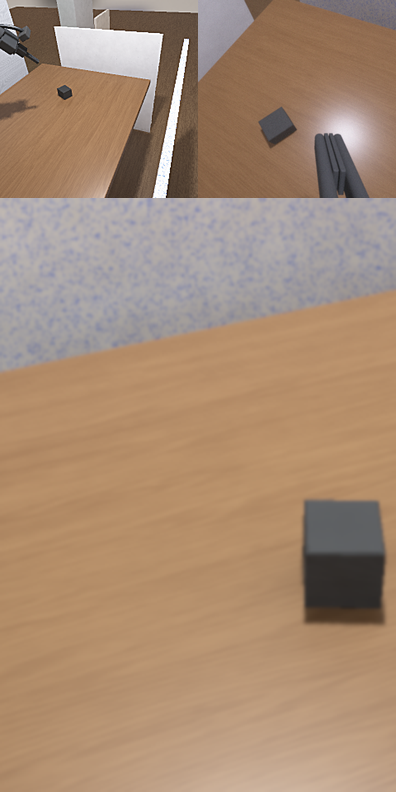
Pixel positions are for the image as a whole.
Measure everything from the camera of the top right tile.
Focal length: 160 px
(1) what is distance between the point at (353,93) and the block at pixel (277,126)
(in centimeters)
Solution: 19.0
(2) what is distance between the point at (231,148) and the point at (213,122)
(in centimeters)
Solution: 8.7
(3) what is distance between the point at (205,25) and the point at (381,183)
(in centimeters)
Solution: 75.7
(4) what is distance between the point at (303,8) and the point at (342,45)
(in centimeters)
Solution: 19.8
